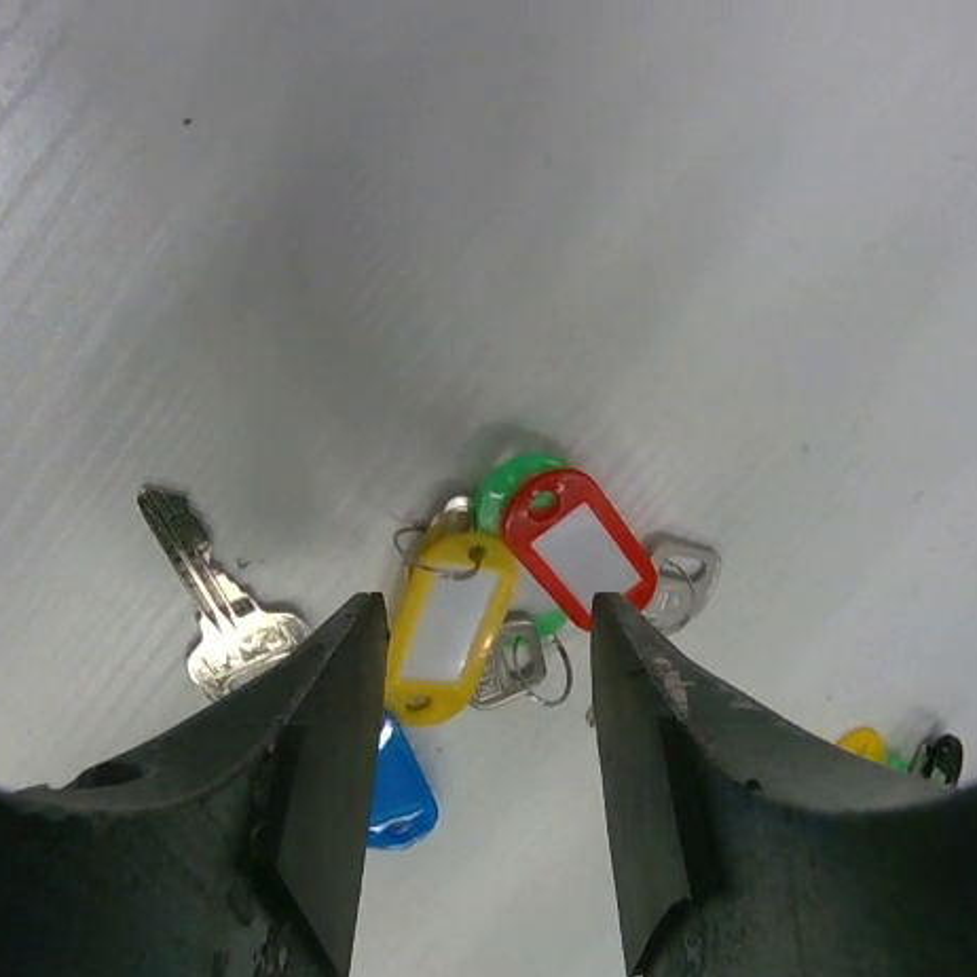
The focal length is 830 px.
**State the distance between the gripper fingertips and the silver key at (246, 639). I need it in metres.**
0.049 metres from the fingertips.

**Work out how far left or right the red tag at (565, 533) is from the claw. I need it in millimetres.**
For the red tag at (565, 533): 17 millimetres right.

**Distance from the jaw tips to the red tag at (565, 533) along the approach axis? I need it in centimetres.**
I'd say 2.3 centimetres.

